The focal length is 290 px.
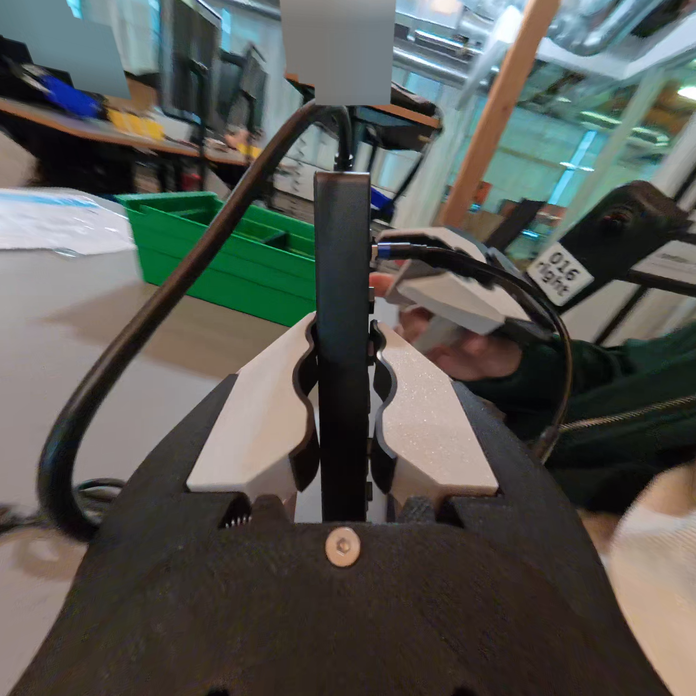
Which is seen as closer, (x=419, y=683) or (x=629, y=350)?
(x=419, y=683)

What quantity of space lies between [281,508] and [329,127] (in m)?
2.043

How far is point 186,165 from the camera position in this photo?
2464 mm

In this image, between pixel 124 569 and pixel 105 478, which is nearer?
pixel 124 569

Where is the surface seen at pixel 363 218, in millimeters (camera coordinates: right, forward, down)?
(5, 99, -44)

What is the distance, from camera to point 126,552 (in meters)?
0.053

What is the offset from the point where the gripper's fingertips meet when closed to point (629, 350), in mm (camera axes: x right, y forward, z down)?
(294, 153, 17)

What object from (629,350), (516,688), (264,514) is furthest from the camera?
(629,350)

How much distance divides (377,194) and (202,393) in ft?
9.131

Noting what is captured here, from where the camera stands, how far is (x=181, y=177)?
2851 mm

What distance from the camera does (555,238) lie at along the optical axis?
3608 millimetres

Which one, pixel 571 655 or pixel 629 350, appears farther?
pixel 629 350

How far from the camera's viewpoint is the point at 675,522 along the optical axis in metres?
0.166

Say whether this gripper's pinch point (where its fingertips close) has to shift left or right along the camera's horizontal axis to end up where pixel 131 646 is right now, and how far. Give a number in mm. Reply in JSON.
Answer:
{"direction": "left", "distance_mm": 30}

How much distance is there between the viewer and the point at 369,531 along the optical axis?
5.2 centimetres

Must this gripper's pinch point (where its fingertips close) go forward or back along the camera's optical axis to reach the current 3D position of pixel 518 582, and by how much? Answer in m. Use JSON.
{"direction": "back", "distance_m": 0.106}

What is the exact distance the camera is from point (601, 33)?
8.541 ft

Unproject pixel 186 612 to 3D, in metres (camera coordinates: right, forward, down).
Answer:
(-0.024, 0.043, 0.039)

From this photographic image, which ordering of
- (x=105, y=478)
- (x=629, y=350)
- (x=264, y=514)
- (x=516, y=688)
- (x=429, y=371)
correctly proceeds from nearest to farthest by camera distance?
(x=516, y=688) → (x=264, y=514) → (x=429, y=371) → (x=105, y=478) → (x=629, y=350)

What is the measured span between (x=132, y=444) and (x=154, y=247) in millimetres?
264

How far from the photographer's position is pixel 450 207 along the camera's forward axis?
98.76 inches

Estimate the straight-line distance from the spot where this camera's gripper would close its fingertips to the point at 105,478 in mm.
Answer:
182

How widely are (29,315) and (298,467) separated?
1.222ft

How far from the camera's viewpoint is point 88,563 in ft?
0.169

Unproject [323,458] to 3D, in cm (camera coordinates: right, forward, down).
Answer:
(-1.0, 12.1, 4.6)

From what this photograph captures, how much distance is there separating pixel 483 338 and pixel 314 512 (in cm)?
16.6

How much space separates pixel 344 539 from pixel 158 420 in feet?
0.753
